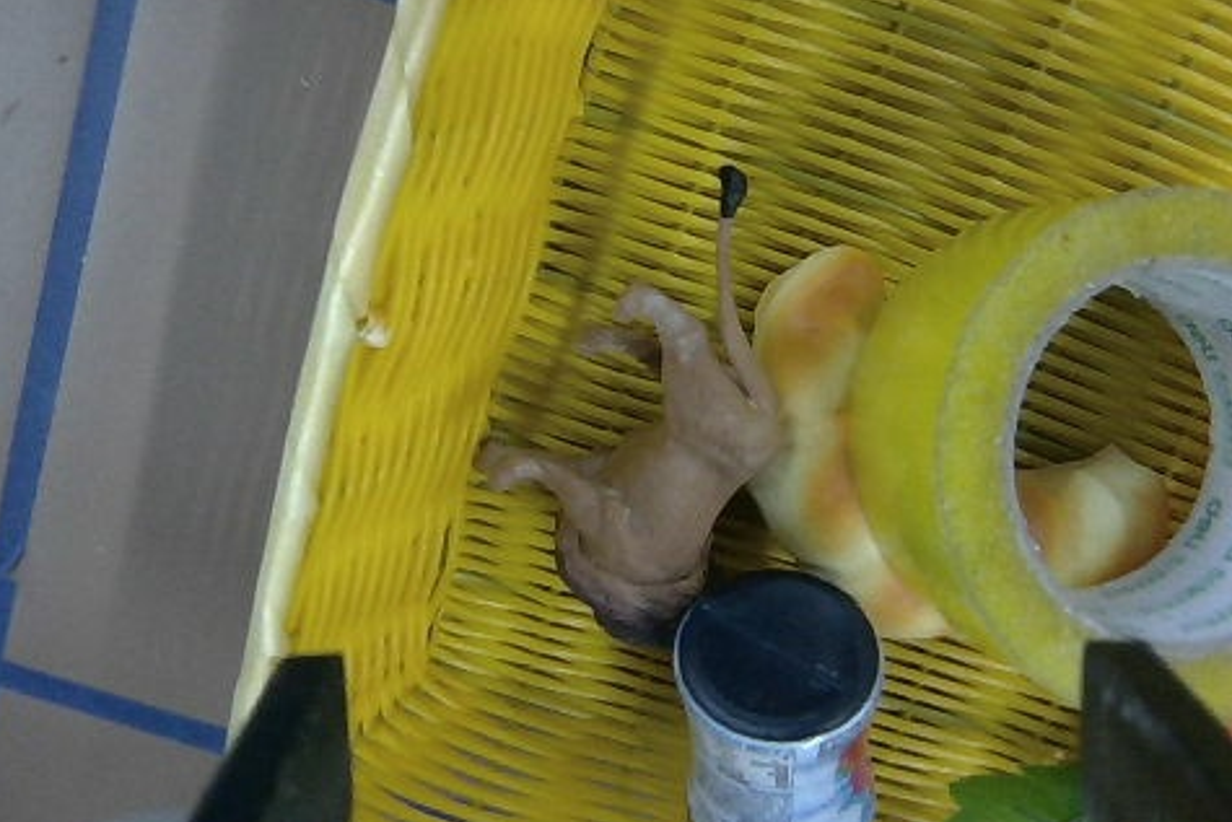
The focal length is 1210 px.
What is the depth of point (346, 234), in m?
0.245
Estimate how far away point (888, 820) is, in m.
0.349
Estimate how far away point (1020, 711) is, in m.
0.340
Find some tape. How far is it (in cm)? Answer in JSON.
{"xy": [937, 395], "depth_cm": 24.8}
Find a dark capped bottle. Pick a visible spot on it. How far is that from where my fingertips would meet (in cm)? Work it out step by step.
Where the fingertips would meet: at (706, 672), depth ≈ 16.0 cm
Dark capped bottle: at (776, 706), depth ≈ 27.0 cm
Forward = object depth - fingertip depth = 27.0 - 16.0 = 11.0 cm
Right of the fingertips ≈ 2.4 cm
Down from the fingertips ≈ 4.7 cm
Distance = √(forward² + right² + down²) = √(11.0² + 2.4² + 4.7²) = 12.2 cm
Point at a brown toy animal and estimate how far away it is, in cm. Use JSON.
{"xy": [665, 486], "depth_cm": 28.4}
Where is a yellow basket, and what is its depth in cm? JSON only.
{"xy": [431, 136], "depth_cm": 24.9}
